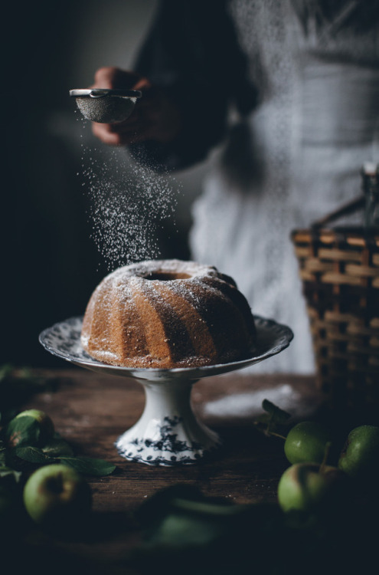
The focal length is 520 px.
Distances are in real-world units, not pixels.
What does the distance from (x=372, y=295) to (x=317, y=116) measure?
60 centimetres

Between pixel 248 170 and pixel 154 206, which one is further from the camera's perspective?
pixel 248 170

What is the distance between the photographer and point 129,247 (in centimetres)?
93

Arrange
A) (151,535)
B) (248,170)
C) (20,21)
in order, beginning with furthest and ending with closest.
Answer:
(20,21) → (248,170) → (151,535)

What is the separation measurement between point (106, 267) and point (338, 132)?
2.52 ft

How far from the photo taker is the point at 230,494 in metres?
0.79

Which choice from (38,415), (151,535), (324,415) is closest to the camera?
(151,535)

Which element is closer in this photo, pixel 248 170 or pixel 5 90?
pixel 248 170

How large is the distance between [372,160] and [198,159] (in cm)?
46

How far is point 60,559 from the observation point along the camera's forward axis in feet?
2.06

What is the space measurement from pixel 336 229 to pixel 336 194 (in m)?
0.26

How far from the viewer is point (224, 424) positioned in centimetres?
107

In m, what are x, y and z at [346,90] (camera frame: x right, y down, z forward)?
(0.40, -0.50, 1.33)

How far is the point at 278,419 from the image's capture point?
0.91 metres

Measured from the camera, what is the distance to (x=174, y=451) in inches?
35.5

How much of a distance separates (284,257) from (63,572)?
1069 mm

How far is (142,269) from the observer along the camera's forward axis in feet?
3.13

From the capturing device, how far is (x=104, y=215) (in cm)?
89

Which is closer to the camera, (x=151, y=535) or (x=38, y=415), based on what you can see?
(x=151, y=535)

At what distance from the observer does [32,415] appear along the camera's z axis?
2.90 feet

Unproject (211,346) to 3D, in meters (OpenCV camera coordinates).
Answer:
(0.04, 0.09, 0.83)

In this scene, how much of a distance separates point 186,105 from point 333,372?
2.51 ft

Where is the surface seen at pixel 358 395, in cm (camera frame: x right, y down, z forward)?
(35, 22, 108)
